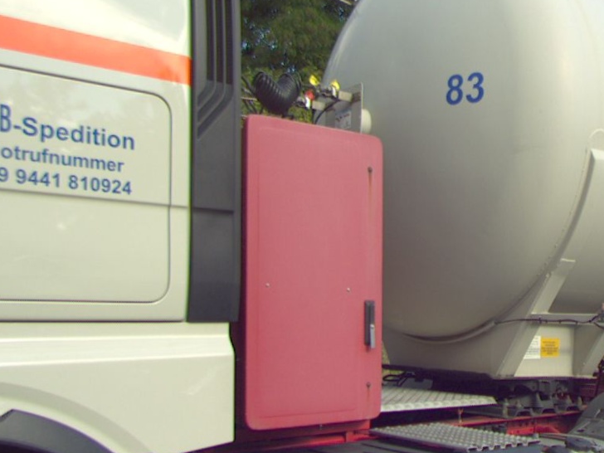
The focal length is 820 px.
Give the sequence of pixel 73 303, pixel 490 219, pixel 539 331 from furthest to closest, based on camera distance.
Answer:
pixel 539 331, pixel 490 219, pixel 73 303

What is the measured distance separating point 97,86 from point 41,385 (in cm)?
77

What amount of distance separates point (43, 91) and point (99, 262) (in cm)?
44

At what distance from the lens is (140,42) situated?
2447 millimetres

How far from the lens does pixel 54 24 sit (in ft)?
7.63

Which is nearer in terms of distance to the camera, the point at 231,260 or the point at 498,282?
the point at 231,260

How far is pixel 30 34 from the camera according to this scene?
2291 mm

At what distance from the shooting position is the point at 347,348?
3.08 m

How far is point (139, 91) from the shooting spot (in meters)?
2.43

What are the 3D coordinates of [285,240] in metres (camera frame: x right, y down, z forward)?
(-0.05, 0.05, 2.99)

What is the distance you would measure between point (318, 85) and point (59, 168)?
132 cm

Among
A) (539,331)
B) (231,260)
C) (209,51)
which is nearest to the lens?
(209,51)

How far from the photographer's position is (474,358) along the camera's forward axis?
4303 mm

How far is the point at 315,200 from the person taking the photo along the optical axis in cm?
306

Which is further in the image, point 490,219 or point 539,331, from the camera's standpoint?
point 539,331

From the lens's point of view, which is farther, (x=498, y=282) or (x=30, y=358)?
(x=498, y=282)

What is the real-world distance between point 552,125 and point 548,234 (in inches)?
19.0

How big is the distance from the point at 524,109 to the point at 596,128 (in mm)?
361

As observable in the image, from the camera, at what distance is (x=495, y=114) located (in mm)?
3770

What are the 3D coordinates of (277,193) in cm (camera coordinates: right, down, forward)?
(-7, -11, 297)

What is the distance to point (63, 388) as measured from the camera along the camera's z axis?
2224mm

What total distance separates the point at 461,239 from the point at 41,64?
2.21 meters

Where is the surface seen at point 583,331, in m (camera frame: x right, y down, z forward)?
(1.58, 0.56, 4.43)
